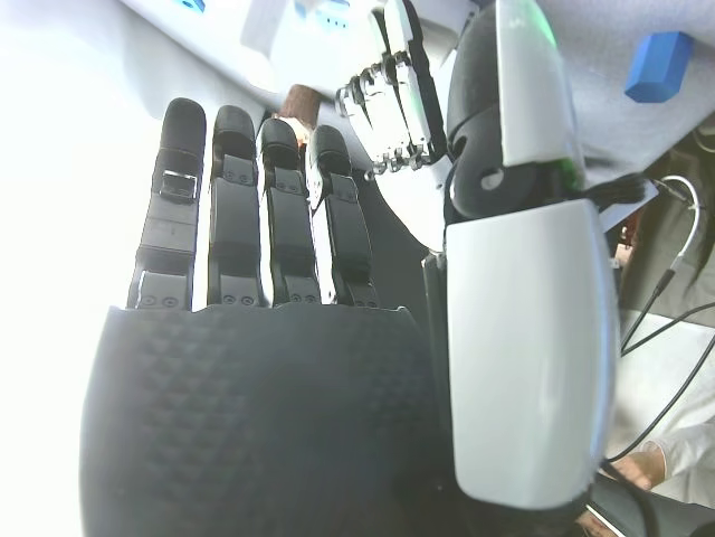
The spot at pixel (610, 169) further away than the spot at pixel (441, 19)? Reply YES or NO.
YES
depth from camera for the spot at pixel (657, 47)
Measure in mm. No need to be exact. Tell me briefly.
Close to 227 millimeters.
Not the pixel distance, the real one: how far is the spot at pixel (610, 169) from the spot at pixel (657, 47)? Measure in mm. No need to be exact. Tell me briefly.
About 261 millimeters apart.
